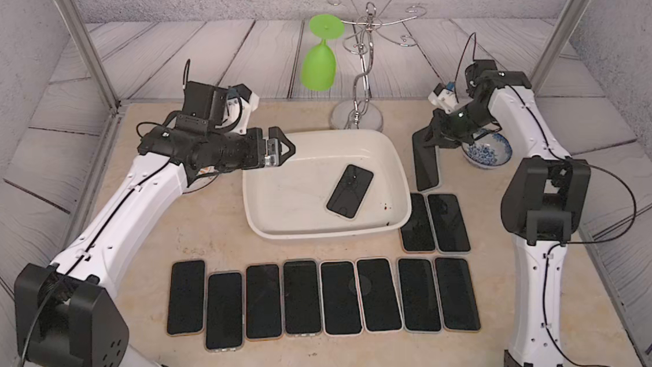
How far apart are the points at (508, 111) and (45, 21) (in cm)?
96.5
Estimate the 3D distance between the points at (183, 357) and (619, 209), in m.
0.944
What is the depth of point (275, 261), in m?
0.936
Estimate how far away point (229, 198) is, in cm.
103.7
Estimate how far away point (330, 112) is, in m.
1.206
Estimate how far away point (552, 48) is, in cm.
111.5
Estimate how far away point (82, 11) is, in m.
1.052
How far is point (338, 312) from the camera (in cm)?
85.0
